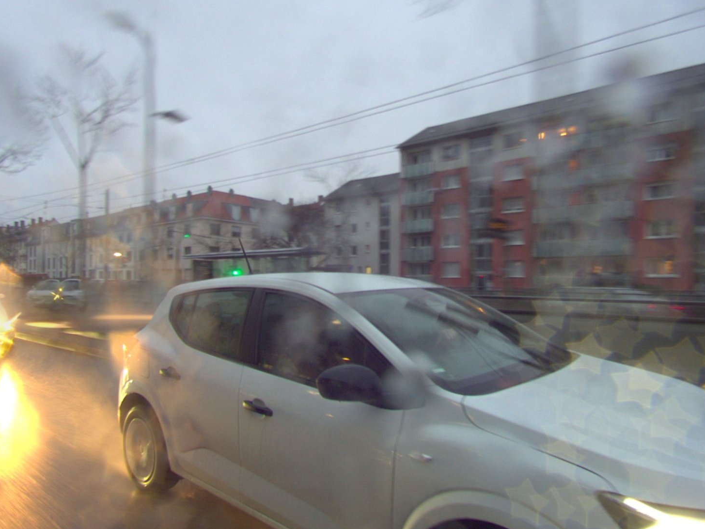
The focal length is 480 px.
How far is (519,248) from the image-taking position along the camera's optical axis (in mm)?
40264

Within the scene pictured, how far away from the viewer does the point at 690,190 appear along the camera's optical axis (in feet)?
109

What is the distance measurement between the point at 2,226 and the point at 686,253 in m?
66.0

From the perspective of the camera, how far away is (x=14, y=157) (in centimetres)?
2044

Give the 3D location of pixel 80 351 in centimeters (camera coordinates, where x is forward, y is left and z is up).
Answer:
(928, 534, -167)

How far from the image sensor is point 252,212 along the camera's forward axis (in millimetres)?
71212

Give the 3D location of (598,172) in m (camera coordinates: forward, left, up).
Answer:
(36.68, -18.18, 6.63)

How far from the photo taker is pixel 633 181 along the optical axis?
116 feet

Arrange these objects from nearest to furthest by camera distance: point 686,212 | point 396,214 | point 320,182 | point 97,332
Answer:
point 97,332, point 320,182, point 686,212, point 396,214

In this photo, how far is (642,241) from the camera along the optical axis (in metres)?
34.9

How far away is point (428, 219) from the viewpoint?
46975 millimetres

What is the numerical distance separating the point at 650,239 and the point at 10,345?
123 feet

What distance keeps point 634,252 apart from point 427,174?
18.2 meters

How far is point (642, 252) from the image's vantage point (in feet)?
114

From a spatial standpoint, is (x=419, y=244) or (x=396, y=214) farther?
(x=396, y=214)

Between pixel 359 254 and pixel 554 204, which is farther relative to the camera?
pixel 359 254

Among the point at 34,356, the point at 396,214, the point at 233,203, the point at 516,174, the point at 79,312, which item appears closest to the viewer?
the point at 34,356

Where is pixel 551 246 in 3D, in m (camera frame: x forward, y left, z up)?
(38.48, -15.51, 1.40)

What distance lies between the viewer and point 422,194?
4566 centimetres

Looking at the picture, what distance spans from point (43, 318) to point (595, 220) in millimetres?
36946

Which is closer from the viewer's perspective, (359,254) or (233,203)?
(359,254)

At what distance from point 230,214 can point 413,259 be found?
1287 inches

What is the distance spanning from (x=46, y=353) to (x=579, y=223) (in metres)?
36.9
